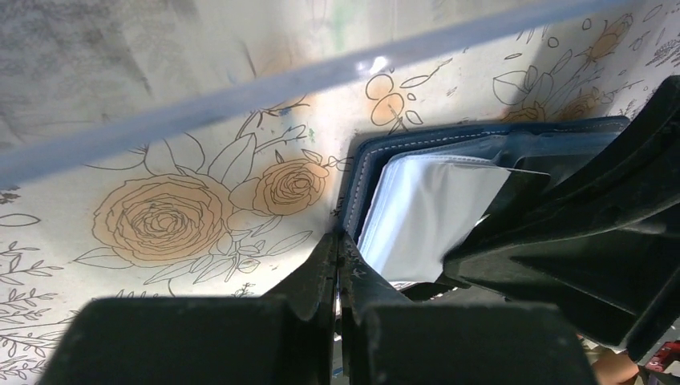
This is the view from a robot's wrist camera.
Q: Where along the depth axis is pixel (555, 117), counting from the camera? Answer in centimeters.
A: 16.5 centimeters
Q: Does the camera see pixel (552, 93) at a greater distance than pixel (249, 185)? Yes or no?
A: Yes
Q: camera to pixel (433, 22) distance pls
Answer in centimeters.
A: 10.1 centimeters
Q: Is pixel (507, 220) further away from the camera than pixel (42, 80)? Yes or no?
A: Yes
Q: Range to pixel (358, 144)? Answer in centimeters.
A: 12.2 centimeters
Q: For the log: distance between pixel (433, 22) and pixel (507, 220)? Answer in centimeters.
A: 10.4 centimeters
